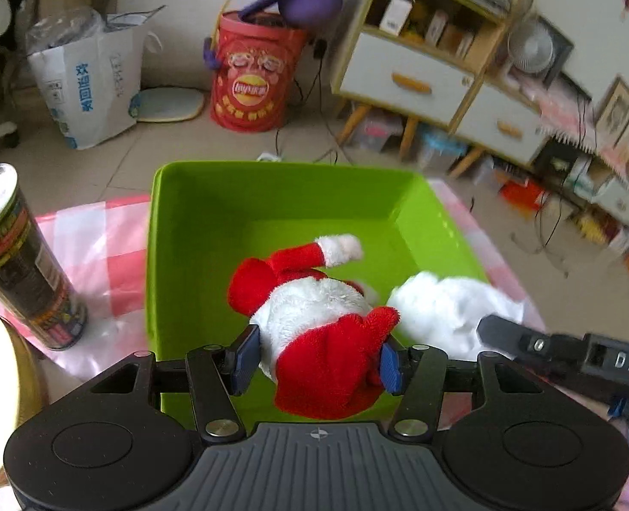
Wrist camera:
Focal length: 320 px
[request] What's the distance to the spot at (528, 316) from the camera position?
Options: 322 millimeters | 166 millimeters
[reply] 322 millimeters
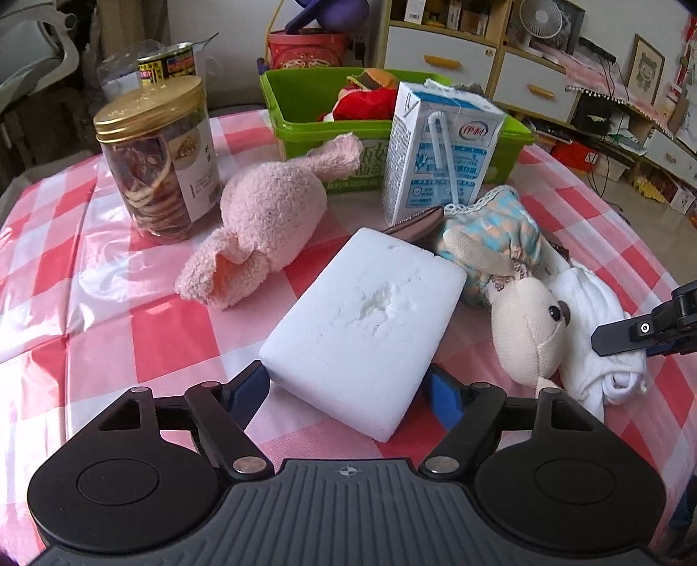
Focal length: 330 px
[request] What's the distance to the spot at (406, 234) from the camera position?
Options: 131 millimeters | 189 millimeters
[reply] 189 millimeters
